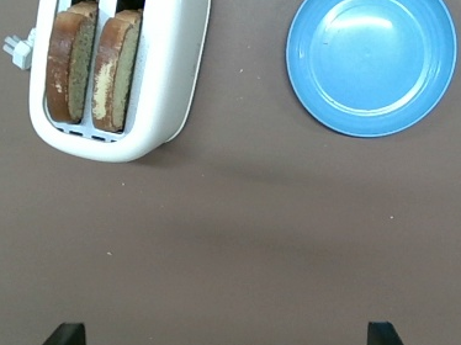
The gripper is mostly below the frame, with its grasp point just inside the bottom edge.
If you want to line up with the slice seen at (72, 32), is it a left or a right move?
Left
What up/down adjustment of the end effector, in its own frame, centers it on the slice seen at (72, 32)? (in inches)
5.4 inches up
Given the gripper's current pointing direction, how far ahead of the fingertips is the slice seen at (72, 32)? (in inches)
8.8 inches
